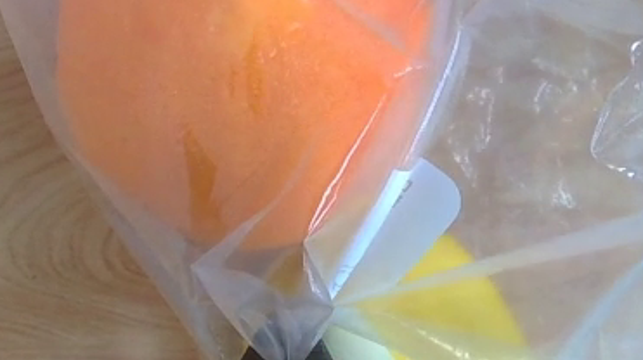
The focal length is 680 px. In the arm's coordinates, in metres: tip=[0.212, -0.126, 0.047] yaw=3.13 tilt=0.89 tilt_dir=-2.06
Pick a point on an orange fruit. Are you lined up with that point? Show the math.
Orange fruit: pixel (238, 28)
Where the gripper would land, going straight down: (218, 304)
Error right in the image: about -0.015 m, after correcting for the viewing angle (in raw pixels, the point is right of the landing spot)
Error up in the image: about 0.064 m
Image right, in the arm's axes = (cos(yaw), sin(yaw)) = (cos(3.13), sin(3.13)) = (-1.000, 0.012)
Image up, in the arm's axes = (-sin(yaw), cos(yaw)) = (-0.012, -1.000)
Move = error right * image right + error up * image up = -0.015 * (-1.000, 0.012) + 0.064 * (-0.012, -1.000) = (0.014, -0.064) m
Goal = tip + move = (0.212, -0.126) + (0.014, -0.064) = (0.226, -0.190) m
Distance to move = sqrt(0.014^2 + (-0.064)^2) = 0.066 m
Lined up (within 0.02 m)? 0.066 >= 0.02, so no
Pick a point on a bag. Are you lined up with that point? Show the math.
Bag: pixel (628, 80)
Where the gripper would land, going straight down: (218, 304)
Error right in the image: about 0.164 m
Error up in the image: about 0.071 m
Image right, in the arm's axes = (cos(yaw), sin(yaw)) = (cos(3.13), sin(3.13)) = (-1.000, 0.012)
Image up, in the arm's axes = (-sin(yaw), cos(yaw)) = (-0.012, -1.000)
Move = error right * image right + error up * image up = 0.164 * (-1.000, 0.012) + 0.071 * (-0.012, -1.000) = (-0.165, -0.069) m
Goal = tip + move = (0.212, -0.126) + (-0.165, -0.069) = (0.047, -0.195) m
Distance to move = sqrt((-0.165)^2 + (-0.069)^2) = 0.179 m
Lined up (within 0.02 m)? 0.179 >= 0.02, so no
